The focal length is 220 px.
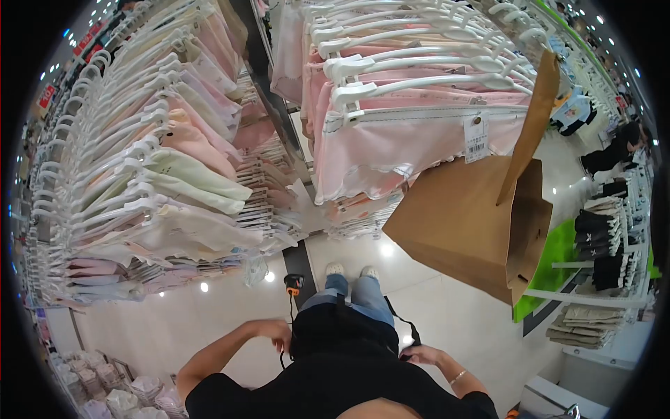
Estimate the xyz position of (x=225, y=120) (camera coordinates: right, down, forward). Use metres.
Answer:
(-0.175, -0.149, 0.275)

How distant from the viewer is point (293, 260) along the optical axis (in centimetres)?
121.2

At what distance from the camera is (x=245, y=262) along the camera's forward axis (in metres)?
1.22

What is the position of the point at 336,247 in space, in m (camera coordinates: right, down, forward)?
(-0.015, 0.177, 1.261)

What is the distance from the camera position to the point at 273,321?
1.230 ft

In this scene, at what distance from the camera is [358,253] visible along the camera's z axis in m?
1.26

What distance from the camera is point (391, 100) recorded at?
146 mm

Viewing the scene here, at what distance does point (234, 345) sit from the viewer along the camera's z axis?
0.33 meters

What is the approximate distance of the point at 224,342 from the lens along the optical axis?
1.029 feet

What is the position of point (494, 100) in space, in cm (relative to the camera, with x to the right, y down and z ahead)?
(17.5, -13.1, 16.7)

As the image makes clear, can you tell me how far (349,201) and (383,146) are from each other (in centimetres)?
26.8

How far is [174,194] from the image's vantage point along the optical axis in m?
0.17

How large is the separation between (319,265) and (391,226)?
957 mm

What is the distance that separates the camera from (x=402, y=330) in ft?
1.94
